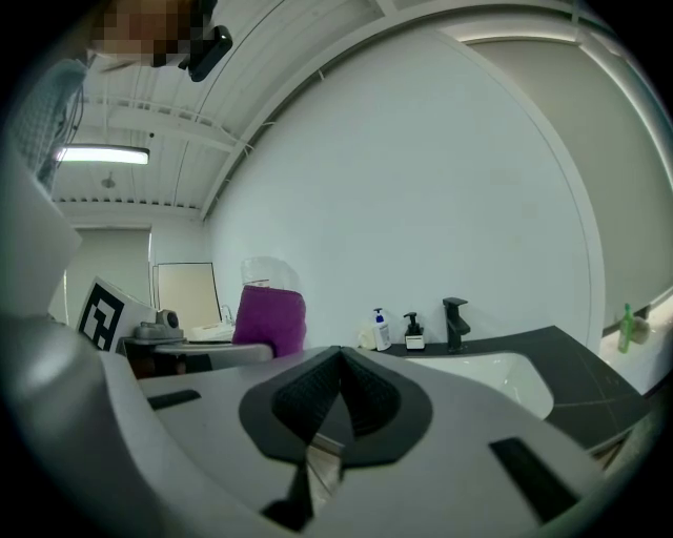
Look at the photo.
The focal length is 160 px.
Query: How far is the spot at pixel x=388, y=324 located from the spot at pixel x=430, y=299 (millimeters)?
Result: 215
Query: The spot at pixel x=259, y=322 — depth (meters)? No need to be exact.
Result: 0.13
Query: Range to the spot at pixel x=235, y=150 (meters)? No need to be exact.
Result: 1.40
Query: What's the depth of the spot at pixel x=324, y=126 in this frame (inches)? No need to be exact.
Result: 33
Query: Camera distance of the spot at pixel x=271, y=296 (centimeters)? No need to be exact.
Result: 14
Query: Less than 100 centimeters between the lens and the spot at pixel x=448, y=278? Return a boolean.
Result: True
